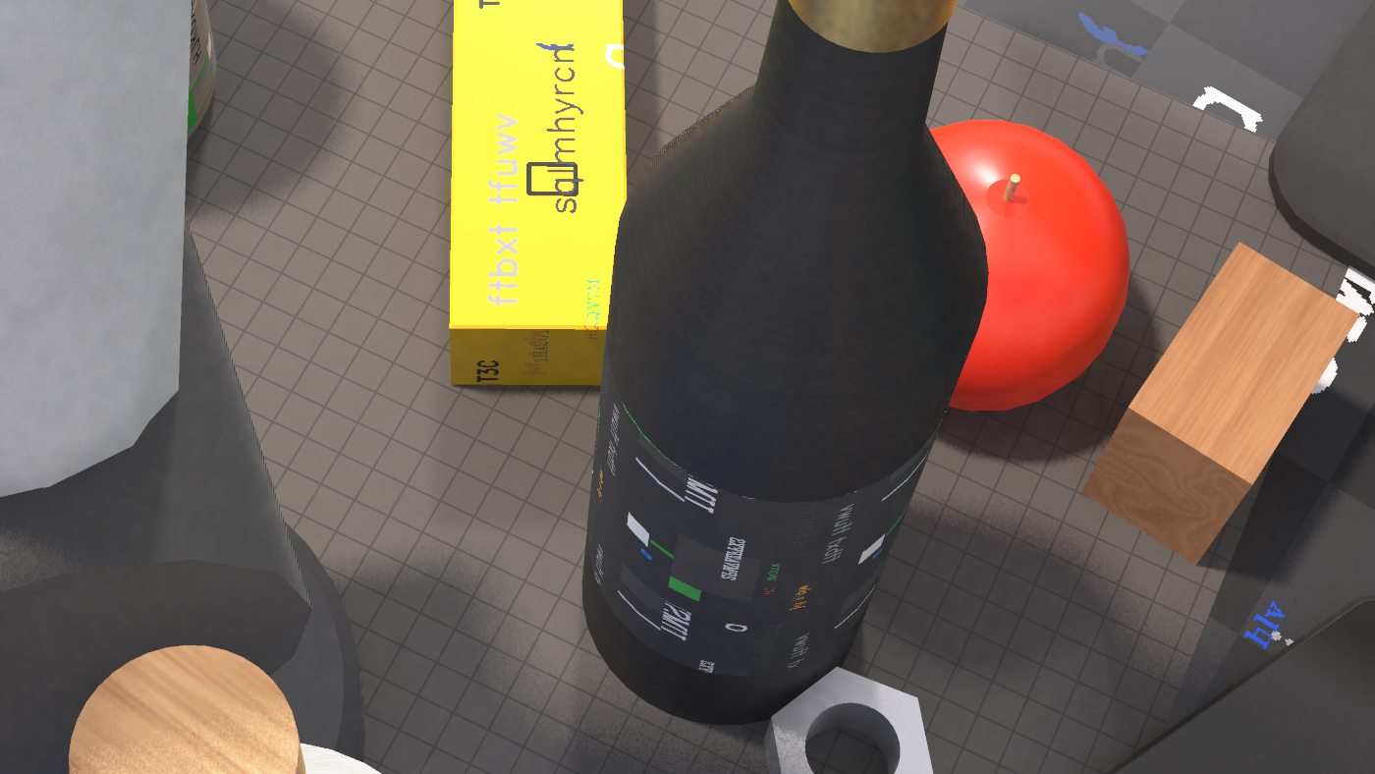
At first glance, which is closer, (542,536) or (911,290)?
(911,290)

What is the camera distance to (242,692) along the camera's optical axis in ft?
1.08

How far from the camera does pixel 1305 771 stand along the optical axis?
64.4 centimetres

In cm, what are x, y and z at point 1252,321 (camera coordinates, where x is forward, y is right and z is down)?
(64.7, 14.9, -1.7)

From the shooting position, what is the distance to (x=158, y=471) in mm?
420

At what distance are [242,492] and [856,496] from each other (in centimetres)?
14.1

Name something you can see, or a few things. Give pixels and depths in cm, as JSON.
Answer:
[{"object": "block", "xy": [1219, 403], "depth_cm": 63.6}]

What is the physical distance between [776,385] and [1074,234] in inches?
7.50

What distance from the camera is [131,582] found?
0.41 metres

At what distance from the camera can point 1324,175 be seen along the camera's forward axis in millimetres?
723

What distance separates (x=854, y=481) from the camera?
50.9 cm

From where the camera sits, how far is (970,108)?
2.416ft

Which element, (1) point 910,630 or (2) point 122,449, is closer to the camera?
(2) point 122,449

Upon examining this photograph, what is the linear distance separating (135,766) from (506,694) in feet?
1.07

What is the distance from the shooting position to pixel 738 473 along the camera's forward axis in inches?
19.80

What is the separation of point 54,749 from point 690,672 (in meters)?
0.19

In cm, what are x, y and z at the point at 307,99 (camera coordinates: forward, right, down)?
(72.0, -11.1, -8.4)

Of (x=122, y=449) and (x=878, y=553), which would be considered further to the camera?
(x=878, y=553)
